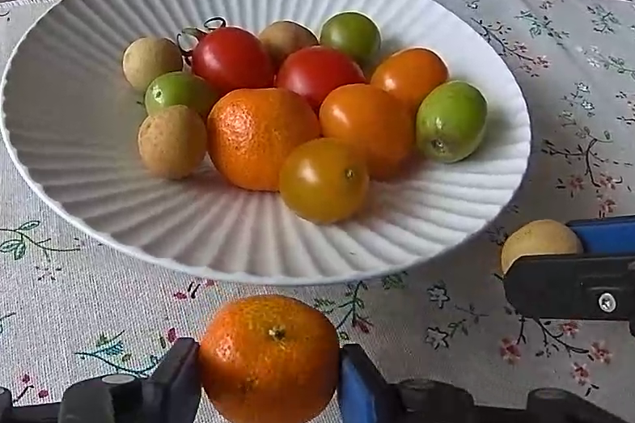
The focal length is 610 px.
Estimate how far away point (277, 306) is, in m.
0.148
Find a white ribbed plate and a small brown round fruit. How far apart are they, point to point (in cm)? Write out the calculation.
White ribbed plate: pixel (72, 116), depth ≈ 22.1 cm
Small brown round fruit: pixel (171, 139), depth ≈ 20.5 cm
Gap across the image ≈ 4.3 cm
Depth gap = 22.1 − 20.5 = 1.6 cm
Distance = √(gap across the image² + depth gap²) = √(4.3² + 1.6²) = 4.6 cm
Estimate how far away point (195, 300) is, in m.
0.208
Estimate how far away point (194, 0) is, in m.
0.284
